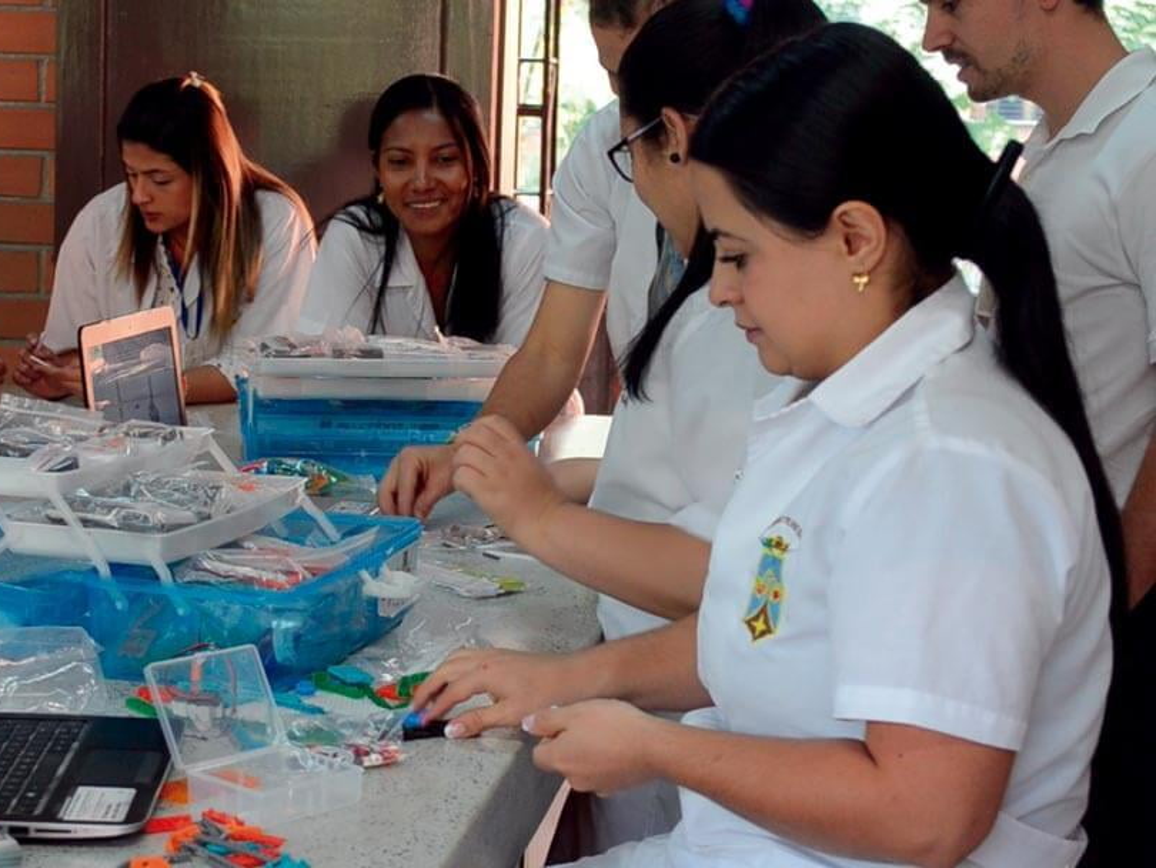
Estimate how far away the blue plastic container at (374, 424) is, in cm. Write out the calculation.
Edge pixels: (239, 395), (475, 415)
Real size ≈ 32.6 cm
Size in pixels = √((475 - 239)² + (415 - 395)²) = 237 px
Focal length ≈ 1730 px
Distance = focal length · real size / size in pixels = 1730 · 32.6 / 237 = 238.0 cm
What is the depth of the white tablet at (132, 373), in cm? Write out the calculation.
Edge pixels: (165, 306), (165, 425)
Real size ≈ 16.6 cm
Size in pixels = 425 - 306 = 119 px
Distance = focal length · real size / size in pixels = 1730 · 16.6 / 119 = 241.3 cm
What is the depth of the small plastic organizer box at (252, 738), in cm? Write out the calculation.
Edge pixels: (229, 647), (290, 823)
Real size ≈ 14.0 cm
Size in pixels = √((290 - 229)² + (823 - 647)²) = 186 px
Distance = focal length · real size / size in pixels = 1730 · 14.0 / 186 = 130.2 cm
